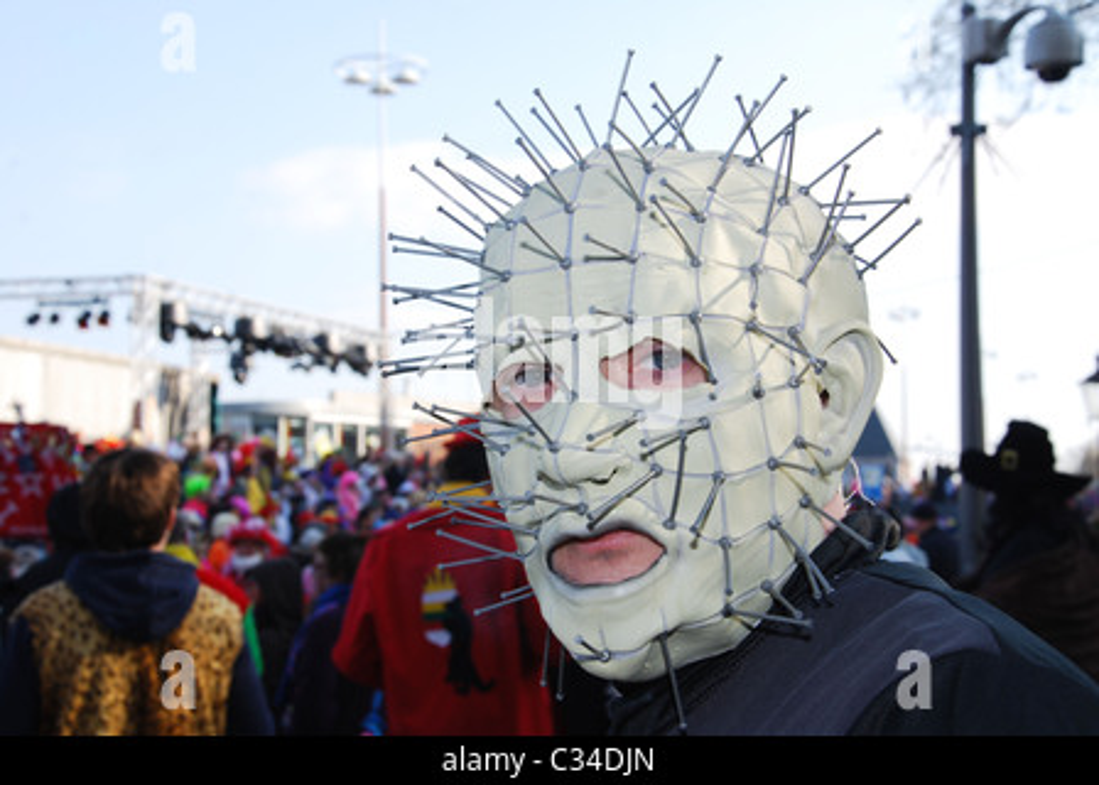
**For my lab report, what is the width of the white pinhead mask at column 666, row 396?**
19.8 cm.

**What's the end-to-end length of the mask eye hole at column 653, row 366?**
5.3 cm.

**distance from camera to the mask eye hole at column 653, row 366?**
82.9 cm.

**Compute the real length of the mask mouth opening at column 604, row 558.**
5.9 cm.

